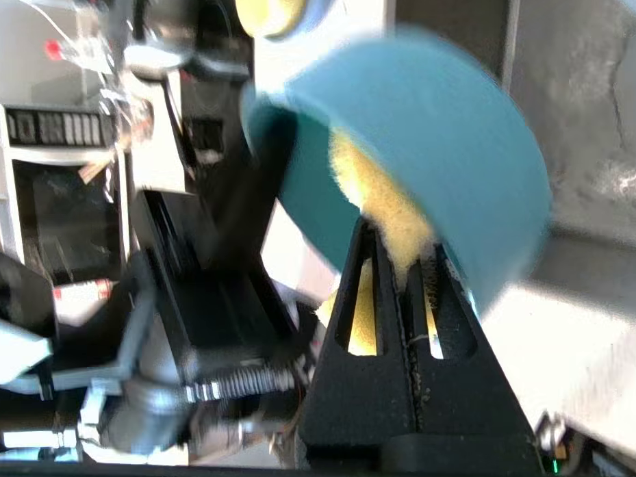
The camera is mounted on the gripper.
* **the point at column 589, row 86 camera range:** 479 millimeters
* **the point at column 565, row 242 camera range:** 490 millimeters
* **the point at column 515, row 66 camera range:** 549 millimeters
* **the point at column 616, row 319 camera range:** 301 millimeters
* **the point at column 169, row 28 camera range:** 777 millimeters
